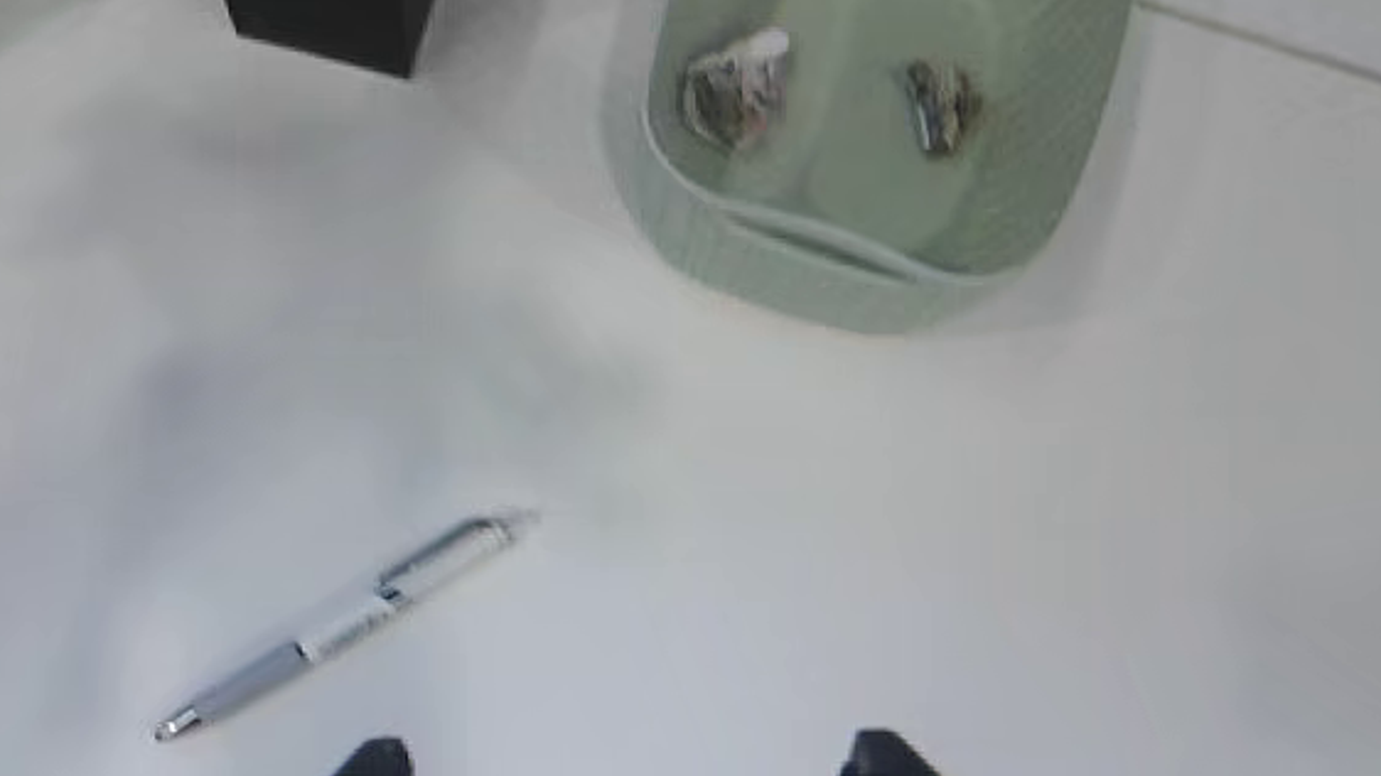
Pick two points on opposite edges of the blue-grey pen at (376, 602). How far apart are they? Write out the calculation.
True span ≈ 14.5 cm
Edges: (160, 740), (517, 513)
Apparent span = √((517 - 160)² + (740 - 513)²) = 423 px
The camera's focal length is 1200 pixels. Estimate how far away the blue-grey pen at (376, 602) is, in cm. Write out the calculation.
Depth = focal length · true span / apparent span = 1200 · 14.5 / 423 = 41.1 cm
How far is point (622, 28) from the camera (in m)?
0.503
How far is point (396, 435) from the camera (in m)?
0.452
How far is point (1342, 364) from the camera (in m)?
0.499
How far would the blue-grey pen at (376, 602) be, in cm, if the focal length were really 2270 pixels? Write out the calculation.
Depth = focal length · true span / apparent span = 2270 · 14.5 / 423 = 77.8 cm
